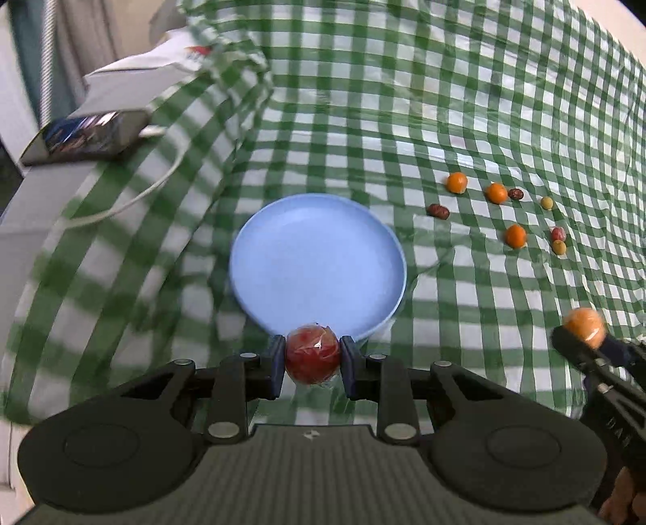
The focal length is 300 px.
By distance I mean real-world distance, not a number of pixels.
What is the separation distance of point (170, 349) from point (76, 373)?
0.086 metres

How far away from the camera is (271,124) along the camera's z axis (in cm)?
49.6

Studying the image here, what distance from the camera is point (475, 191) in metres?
0.453

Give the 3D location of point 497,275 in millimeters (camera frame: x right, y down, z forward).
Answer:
(260, 10, 368)

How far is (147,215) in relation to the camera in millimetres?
249

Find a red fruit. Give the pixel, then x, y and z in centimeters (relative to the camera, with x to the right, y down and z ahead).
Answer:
(312, 353), at (0.0, 3.8, 12.9)

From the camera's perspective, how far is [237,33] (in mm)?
428

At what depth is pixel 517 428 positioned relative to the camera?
0.051 m

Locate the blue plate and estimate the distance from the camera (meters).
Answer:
(315,259), 0.357 meters

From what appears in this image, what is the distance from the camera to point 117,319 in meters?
0.190

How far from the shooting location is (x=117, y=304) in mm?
198

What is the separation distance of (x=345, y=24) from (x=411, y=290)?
0.492 metres

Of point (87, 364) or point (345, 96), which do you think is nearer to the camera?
point (87, 364)

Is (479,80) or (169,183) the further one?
(479,80)

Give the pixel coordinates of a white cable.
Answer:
[139, 196]

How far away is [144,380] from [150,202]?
0.745 ft

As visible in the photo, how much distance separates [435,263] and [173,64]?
46.1 cm

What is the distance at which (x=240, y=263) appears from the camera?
329mm

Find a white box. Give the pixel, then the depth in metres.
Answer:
(121, 85), 0.283 metres

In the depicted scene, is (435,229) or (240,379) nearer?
(240,379)

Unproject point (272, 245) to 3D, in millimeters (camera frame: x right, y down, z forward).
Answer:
(-49, -28, 357)
